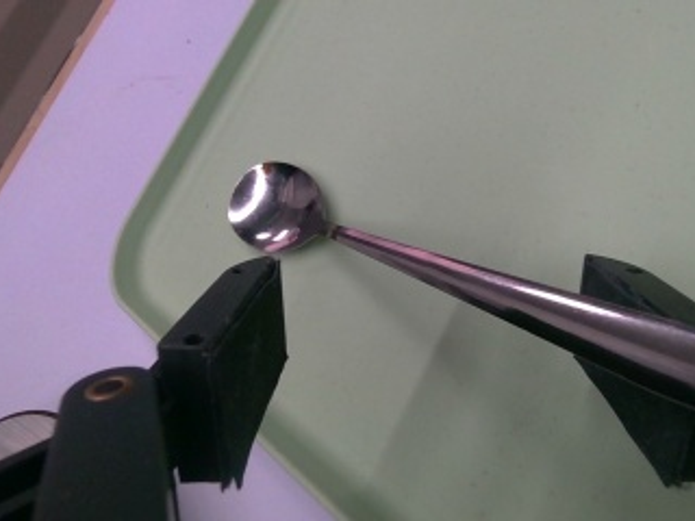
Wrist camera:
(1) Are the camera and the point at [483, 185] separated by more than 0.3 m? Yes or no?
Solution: no
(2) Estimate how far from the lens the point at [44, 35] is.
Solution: The point at [44, 35] sits about 120.2 cm away.
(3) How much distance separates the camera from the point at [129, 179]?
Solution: It's about 27.1 cm away.
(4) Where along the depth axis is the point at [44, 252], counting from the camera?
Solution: That's 29.5 cm.
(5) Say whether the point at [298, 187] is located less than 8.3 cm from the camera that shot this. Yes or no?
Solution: no
